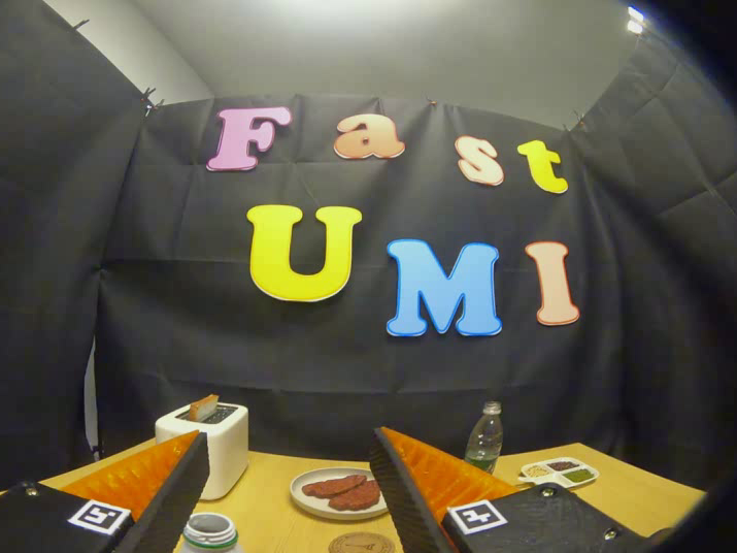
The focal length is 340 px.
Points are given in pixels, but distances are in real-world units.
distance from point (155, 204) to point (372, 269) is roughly 27.1 in
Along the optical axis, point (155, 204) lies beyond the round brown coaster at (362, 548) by 21.2 in.
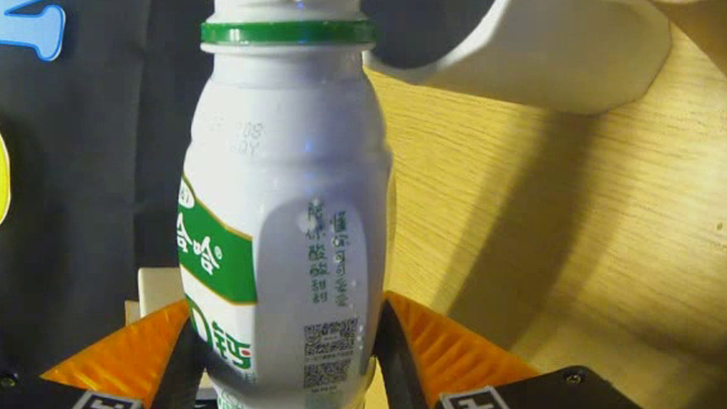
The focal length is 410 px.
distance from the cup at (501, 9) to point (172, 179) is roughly 28.2 in
